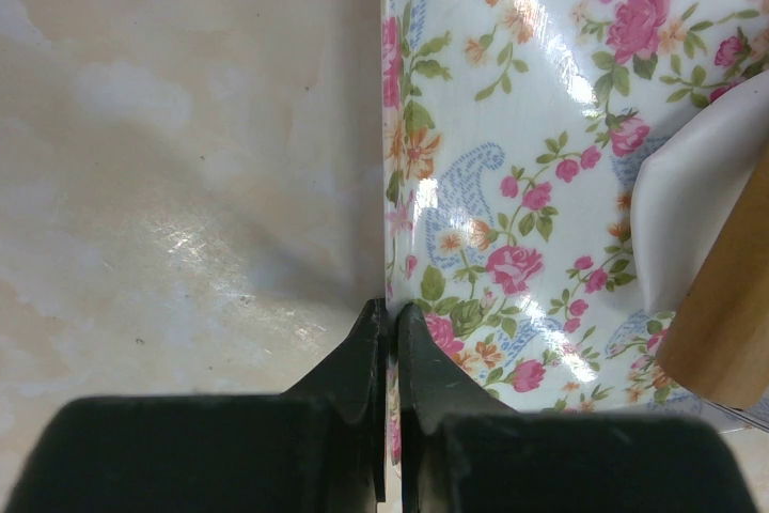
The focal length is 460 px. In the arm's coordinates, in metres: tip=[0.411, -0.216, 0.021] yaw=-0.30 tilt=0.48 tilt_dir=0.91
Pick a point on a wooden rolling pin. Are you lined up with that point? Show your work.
Wooden rolling pin: pixel (763, 288)
Where the gripper would land: (391, 314)
Error right in the image ~ 0.098 m
Error up in the image ~ 0.020 m
Image right, in the arm's axes = (cos(yaw), sin(yaw)) = (cos(-0.30), sin(-0.30)) = (0.955, -0.296)
Image up, in the arm's axes = (-sin(yaw), cos(yaw)) = (0.296, 0.955)
Move = error right * image right + error up * image up = 0.098 * (0.955, -0.296) + 0.020 * (0.296, 0.955) = (0.100, -0.010) m
Target = tip + move = (0.411, -0.216) + (0.100, -0.010) = (0.511, -0.226) m
Distance to move = sqrt(0.100**2 + (-0.010)**2) = 0.100 m
Lined up (within 0.02 m)? 0.100 >= 0.02, so no
